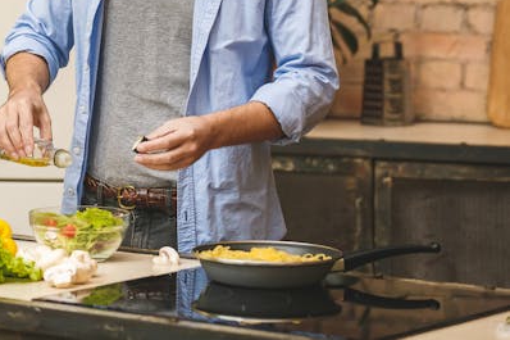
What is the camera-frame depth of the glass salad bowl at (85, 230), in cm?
391.9
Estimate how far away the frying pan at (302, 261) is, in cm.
358.7
